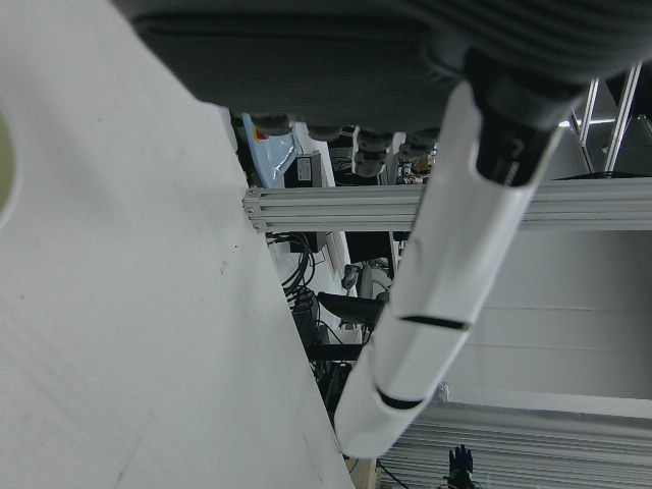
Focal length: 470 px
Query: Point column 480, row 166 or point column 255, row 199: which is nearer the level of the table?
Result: point column 255, row 199
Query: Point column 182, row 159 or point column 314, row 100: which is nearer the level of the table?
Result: point column 182, row 159
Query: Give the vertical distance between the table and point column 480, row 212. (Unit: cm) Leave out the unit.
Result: 30.8
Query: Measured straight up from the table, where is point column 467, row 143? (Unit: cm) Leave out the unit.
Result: 30.4
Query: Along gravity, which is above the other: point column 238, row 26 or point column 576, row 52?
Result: point column 576, row 52
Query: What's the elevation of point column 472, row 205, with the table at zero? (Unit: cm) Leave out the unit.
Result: 30.6
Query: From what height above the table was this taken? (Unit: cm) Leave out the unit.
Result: 30.3
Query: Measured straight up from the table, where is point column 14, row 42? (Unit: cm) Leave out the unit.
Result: 0.0
